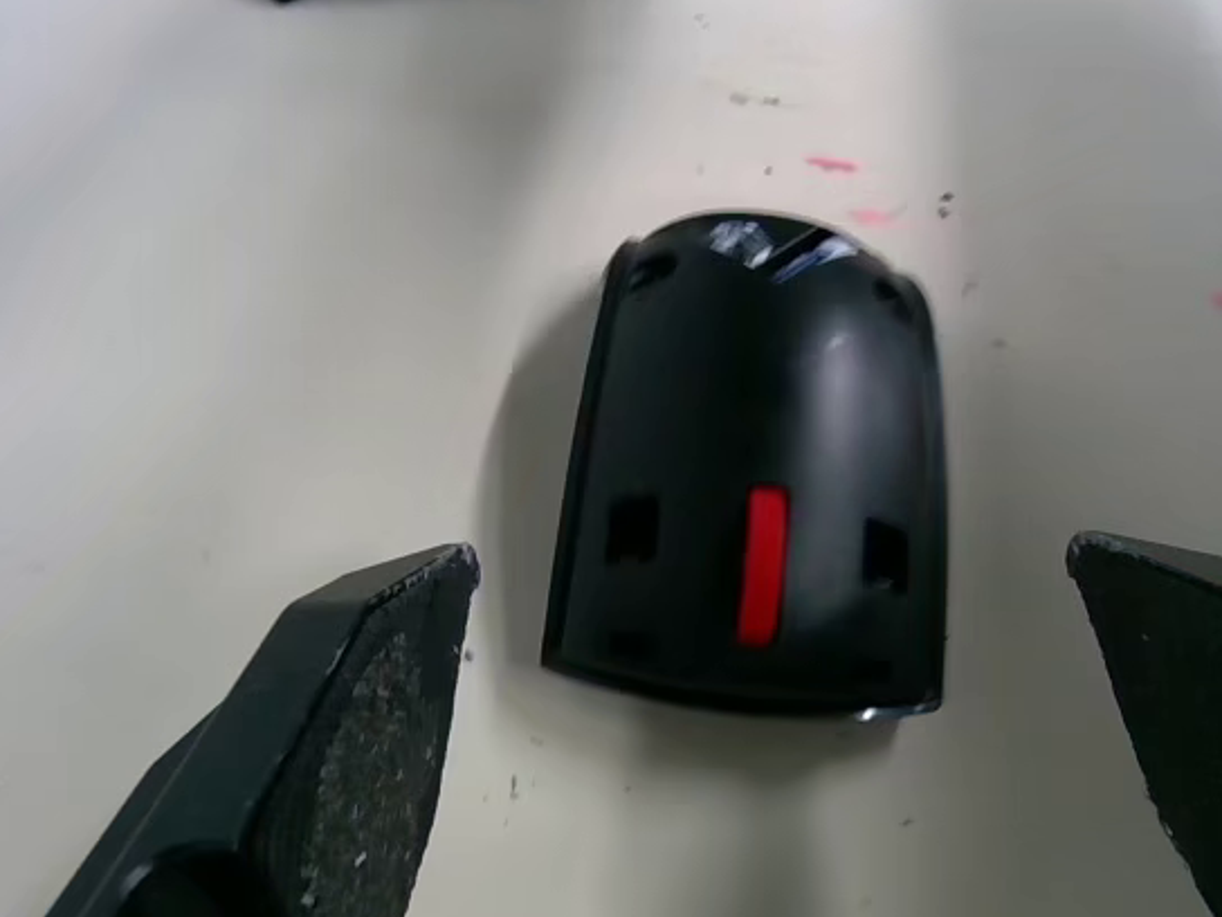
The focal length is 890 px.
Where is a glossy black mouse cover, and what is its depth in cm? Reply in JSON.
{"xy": [749, 560], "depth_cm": 11.6}
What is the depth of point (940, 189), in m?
0.201
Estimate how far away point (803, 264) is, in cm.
14.8
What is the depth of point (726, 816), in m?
0.121
